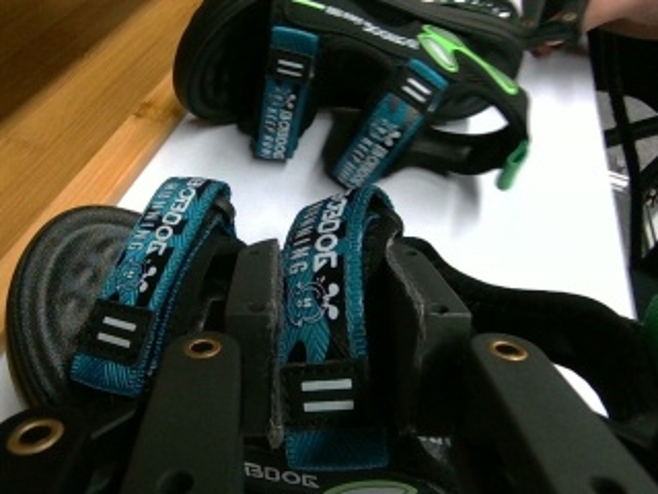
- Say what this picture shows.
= A black gripper reaches toward a strap on one of two black sandals with blue patterned straps, which sit on a white surface.
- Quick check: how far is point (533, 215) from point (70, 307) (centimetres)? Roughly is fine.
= 23
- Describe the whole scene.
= Two black sandals with blue patterned straps and green accents sit on a white surface, with a wooden surface visible at the left. The dark jaws of a gripper are positioned around a strap of the nearer sandal. Part of a person's arm or hand shows at the top right, behind the farther sandal.
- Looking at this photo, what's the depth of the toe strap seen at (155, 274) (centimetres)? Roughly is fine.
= 9
